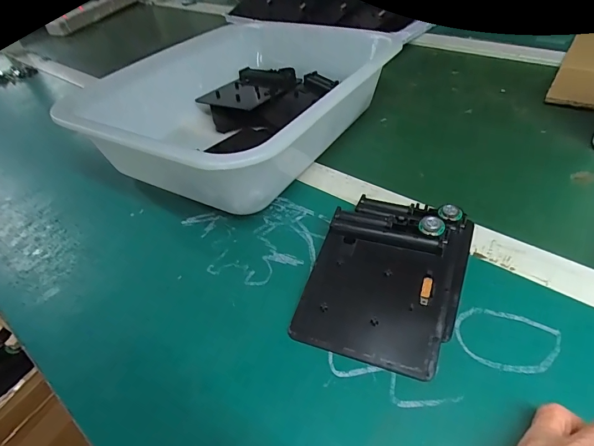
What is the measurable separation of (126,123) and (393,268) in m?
0.354

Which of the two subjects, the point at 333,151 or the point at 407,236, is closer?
the point at 407,236

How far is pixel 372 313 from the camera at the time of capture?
293mm

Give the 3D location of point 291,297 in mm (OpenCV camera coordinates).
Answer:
(-4, 62, 324)

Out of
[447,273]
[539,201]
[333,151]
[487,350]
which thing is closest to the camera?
[487,350]

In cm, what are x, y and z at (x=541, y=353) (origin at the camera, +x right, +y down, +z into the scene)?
(17.0, 9.1, 26.8)

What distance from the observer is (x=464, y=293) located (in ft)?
1.011

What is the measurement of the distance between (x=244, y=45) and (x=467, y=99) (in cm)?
35.5

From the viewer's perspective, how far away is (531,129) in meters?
0.488

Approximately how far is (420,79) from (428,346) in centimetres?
46.6

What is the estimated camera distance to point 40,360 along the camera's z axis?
326mm

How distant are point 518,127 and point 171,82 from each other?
476mm

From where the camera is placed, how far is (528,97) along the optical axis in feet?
1.772

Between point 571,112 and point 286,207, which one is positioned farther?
point 571,112

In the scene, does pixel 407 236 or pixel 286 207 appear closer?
pixel 407 236

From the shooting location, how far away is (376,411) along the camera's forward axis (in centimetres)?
25.4

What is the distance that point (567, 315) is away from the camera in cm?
28.5

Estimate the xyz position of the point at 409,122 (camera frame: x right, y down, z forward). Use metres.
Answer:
(0.153, -0.135, 0.520)

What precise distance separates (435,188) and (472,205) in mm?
42

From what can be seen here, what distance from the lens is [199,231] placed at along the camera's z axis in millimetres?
401

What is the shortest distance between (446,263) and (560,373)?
0.336 feet

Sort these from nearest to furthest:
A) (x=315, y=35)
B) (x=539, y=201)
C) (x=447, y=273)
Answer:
(x=447, y=273)
(x=539, y=201)
(x=315, y=35)

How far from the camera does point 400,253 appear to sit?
0.320 metres
